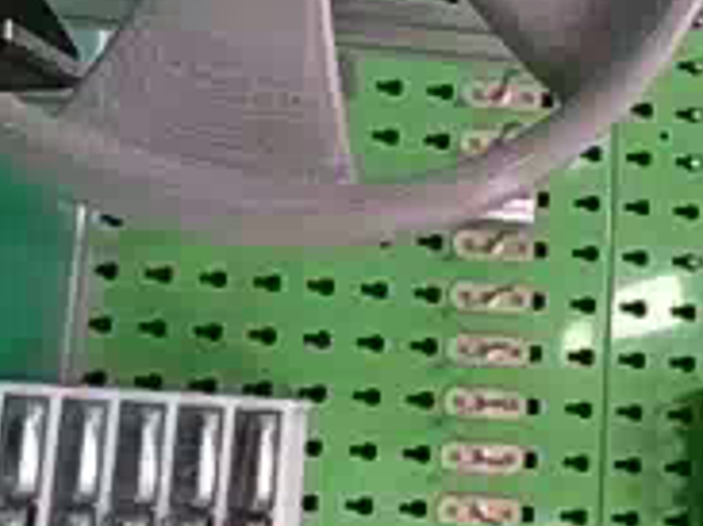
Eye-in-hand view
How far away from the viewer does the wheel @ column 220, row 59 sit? 262 mm
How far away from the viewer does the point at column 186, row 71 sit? 261 mm
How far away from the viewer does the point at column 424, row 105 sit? 816 mm
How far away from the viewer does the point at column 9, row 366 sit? 668 mm
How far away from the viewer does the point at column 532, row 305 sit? 784 mm
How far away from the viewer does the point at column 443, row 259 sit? 789 mm
